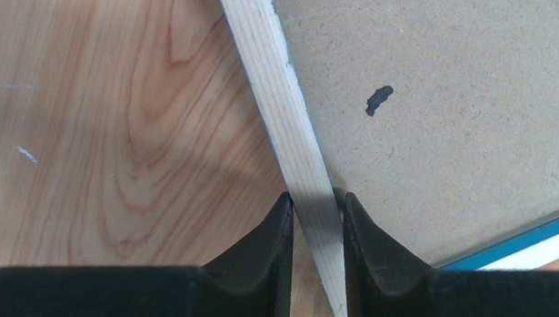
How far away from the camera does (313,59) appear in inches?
5.14

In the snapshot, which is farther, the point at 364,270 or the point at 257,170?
the point at 257,170

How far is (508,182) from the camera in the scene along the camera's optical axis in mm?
159

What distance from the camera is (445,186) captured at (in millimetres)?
156

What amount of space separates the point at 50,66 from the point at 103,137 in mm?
26

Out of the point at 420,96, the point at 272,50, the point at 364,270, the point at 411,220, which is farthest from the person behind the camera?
the point at 411,220

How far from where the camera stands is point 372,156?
0.482 feet

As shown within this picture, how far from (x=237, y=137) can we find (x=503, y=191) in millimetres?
115

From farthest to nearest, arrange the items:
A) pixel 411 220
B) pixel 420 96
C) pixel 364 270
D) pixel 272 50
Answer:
pixel 411 220 > pixel 420 96 > pixel 272 50 > pixel 364 270

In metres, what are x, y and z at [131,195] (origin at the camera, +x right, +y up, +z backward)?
(-0.053, -0.013, -0.149)

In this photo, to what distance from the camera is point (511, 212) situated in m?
0.165

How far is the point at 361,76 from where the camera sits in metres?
0.135

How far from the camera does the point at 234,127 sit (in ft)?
0.475

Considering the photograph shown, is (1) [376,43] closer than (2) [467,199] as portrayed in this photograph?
Yes

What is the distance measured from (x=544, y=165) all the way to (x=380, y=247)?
11.5 centimetres

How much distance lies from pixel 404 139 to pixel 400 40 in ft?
0.122

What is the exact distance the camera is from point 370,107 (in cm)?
13.9

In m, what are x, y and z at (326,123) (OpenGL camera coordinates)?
(0.017, 0.013, -0.140)

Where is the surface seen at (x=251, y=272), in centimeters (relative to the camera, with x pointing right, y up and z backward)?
(-0.5, -2.2, -7.7)

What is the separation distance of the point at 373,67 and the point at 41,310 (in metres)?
0.120

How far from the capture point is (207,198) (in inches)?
6.05

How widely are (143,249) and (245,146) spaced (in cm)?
5.7
